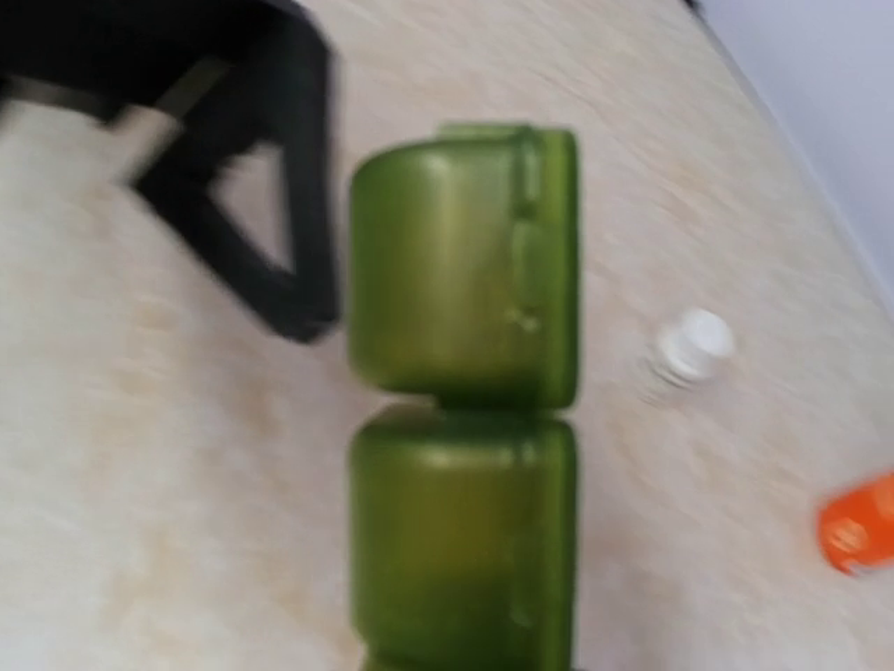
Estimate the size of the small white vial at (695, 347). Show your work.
Physical span: about 6.0 cm
Edges: (640, 386), (727, 325)
Span in pixels = sqrt((727 - 640)^2 + (386 - 325)^2) = 106 px
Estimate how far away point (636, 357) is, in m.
0.422
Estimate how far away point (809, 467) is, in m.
0.424
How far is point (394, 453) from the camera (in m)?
0.070
